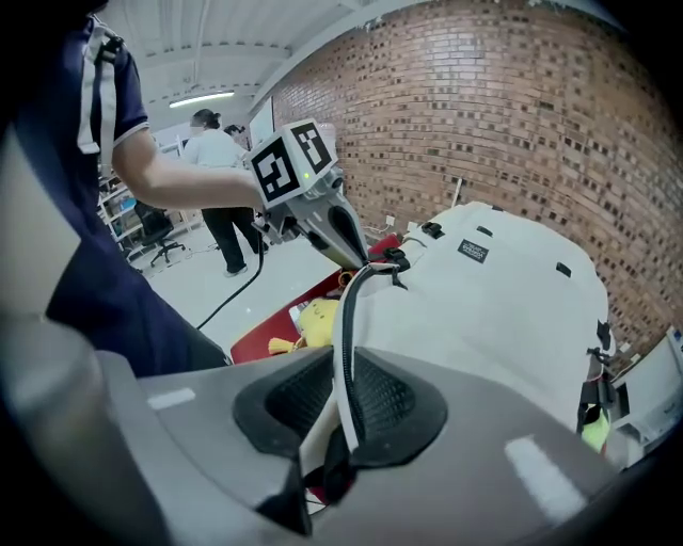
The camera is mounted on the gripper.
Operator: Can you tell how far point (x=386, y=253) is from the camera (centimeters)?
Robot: 28.1 cm.
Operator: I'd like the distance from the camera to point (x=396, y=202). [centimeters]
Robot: 141.1 cm.
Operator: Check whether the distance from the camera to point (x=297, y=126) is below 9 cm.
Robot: No.
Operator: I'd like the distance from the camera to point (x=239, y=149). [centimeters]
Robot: 112.5 cm.
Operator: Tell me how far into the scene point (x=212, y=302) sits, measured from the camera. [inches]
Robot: 50.0 in.
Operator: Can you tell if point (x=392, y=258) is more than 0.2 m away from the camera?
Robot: Yes.
